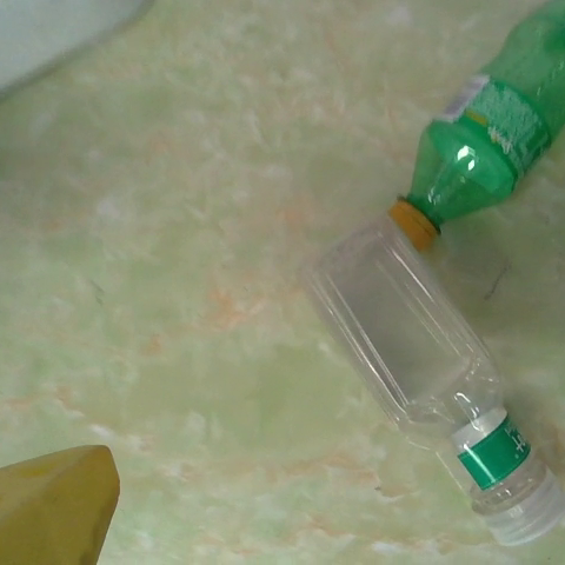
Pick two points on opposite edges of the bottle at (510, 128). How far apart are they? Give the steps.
True span ≈ 5.4 cm
Edge pixels: (465, 88), (540, 155)
Apparent span = sqrt((540 - 465)^2 + (155 - 88)^2) = 101 px
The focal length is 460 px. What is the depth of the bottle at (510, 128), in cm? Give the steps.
Distance from the camera = focal length * true span / apparent span = 460 * 5.4 / 101 = 24.6 cm
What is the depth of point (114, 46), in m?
0.358
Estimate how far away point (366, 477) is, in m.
0.247
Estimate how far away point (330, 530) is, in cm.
24.2
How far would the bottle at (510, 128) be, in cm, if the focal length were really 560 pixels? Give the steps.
Distance from the camera = focal length * true span / apparent span = 560 * 5.4 / 101 = 29.9 cm
